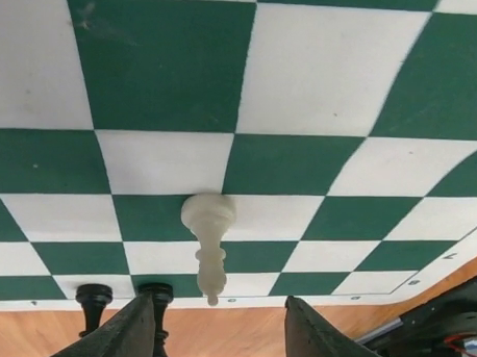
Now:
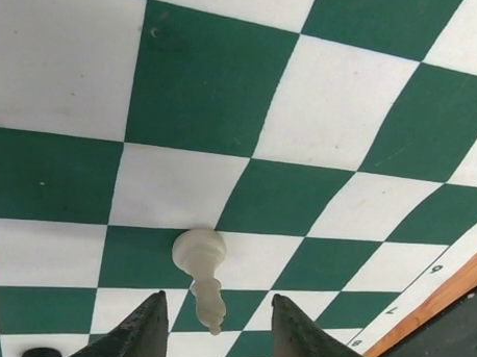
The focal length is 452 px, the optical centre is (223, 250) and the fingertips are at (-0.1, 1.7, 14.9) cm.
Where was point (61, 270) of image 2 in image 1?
[84, 229]
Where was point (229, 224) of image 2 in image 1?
[236, 188]
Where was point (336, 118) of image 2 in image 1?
[329, 85]
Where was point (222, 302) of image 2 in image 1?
[220, 272]
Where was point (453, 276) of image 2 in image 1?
out of view
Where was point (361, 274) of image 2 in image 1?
[404, 225]
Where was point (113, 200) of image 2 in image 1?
[108, 175]
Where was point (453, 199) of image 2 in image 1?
out of view
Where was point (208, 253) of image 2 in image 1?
[215, 219]
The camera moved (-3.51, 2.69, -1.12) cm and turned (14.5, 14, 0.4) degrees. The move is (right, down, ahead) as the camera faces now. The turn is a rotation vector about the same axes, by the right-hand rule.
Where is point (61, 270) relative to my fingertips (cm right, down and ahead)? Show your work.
In image 1: (84, 229)
Lens distortion: small
With the camera's turn undone = (84, 229) rotated by (-14.5, -14, -0.4) degrees = (-55, 351)
Disparity in x = -55 - 61 = -116 px
Pixels from centre = -55 - 223 = -278 px
Depth = (focal length · move right - pixels from centre · move ahead) / disparity = (452 · (-3.51) - (-278) · (-1.12)) / (-116) = (-1586.52 - 311.36) / (-116) = -1897.88 / (-116) = 16.4 cm
Right of the camera = (x - centre x) · depth / focal length = (61 - 223) · 16.4 / 452 = -5.9 cm
Down from the camera = (y - centre y) · depth / focal length = (270 - 250) · 16.4 / 452 = 0.7 cm
Offset = (right, down, depth) - fingertips = (-5.9, 0.7, 16.4) - (-0.1, 1.7, 14.9) = (-5.8, -1.0, 1.5) cm
Would closing now pinch that exact spot? no
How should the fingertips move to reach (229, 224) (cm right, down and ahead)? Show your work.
In image 1: (236, 188)
Lens distortion: small
With the camera's turn undone = (236, 188) rotated by (-14.5, -14, -0.4) degrees = (123, 304)
Disparity in x = 123 - 229 = -106 px
Pixels from centre = 123 - 223 = -100 px
Depth = (focal length · move right - pixels from centre · move ahead) / disparity = (452 · (-3.51) - (-100) · (-1.12)) / (-106) = (-1586.52 - 112) / (-106) = -1698.52 / (-106) = 16.0 cm
Right of the camera = (x - centre x) · depth / focal length = (229 - 223) · 16.0 / 452 = 0.2 cm
Down from the camera = (y - centre y) · depth / focal length = (224 - 250) · 16.0 / 452 = -0.9 cm
Offset = (right, down, depth) - fingertips = (0.2, -0.9, 16.0) - (-0.1, 1.7, 14.9) = (0.3, -2.6, 1.1) cm
Would closing now pinch that exact spot? no
